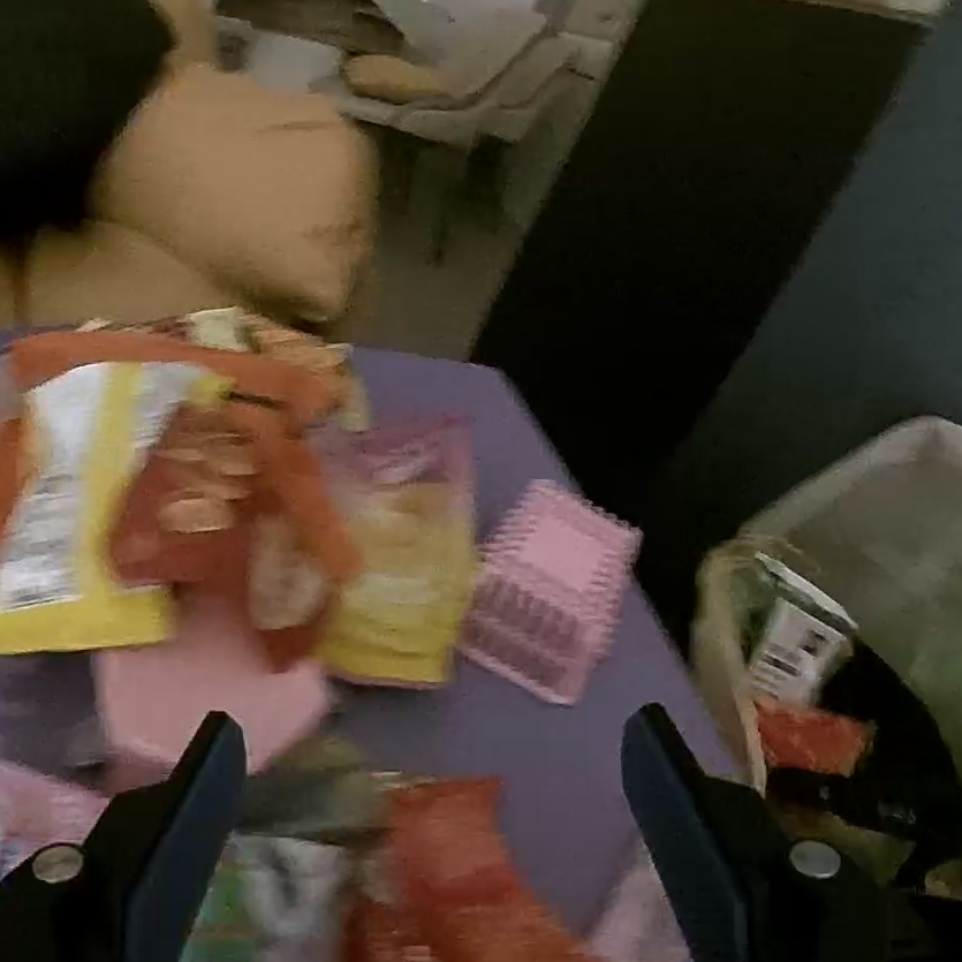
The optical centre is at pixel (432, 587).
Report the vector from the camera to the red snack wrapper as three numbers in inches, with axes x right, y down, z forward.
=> [0.5, 3.5, 6.3]
